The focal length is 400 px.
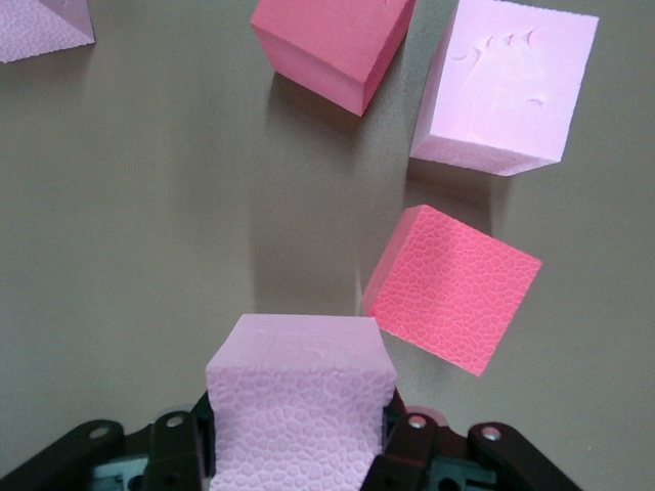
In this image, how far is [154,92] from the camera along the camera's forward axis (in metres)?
0.240

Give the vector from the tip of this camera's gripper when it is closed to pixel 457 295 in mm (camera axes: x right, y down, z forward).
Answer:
(68, -42, 15)

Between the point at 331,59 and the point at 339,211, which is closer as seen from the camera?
the point at 331,59

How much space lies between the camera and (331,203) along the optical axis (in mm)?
240

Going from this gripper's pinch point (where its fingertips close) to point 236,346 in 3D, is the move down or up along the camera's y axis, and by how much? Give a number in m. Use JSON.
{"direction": "up", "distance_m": 0.029}

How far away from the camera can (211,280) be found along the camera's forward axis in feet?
0.811

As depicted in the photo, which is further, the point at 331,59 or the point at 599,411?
the point at 599,411

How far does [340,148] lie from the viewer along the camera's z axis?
23.7 cm

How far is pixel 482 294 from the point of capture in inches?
7.02

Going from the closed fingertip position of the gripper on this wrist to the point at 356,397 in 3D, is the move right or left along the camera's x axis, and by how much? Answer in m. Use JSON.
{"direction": "right", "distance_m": 0.019}

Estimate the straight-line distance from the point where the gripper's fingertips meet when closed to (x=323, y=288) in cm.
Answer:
8.9

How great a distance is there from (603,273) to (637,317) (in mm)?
34

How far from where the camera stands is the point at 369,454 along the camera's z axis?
0.130 metres

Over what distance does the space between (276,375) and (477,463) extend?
6.1cm

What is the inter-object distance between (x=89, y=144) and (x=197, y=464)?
0.228m

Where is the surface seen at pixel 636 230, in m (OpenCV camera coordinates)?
(0.180, -0.011, 0.231)

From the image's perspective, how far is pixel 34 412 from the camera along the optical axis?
261mm

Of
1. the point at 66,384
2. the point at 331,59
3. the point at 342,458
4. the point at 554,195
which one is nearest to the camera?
the point at 342,458

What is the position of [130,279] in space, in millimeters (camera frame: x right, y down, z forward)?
(-127, 19, 250)

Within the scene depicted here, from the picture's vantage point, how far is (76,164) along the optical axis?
0.246 metres

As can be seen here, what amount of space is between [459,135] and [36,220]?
258 mm

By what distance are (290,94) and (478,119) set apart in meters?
0.114

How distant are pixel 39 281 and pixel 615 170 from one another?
0.361 metres

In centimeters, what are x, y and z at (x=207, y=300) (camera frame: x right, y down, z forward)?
(-7.7, 3.2, 24.8)

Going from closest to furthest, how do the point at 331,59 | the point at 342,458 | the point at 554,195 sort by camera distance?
the point at 342,458
the point at 331,59
the point at 554,195

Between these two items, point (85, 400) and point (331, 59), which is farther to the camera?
point (85, 400)

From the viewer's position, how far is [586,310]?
23.7cm
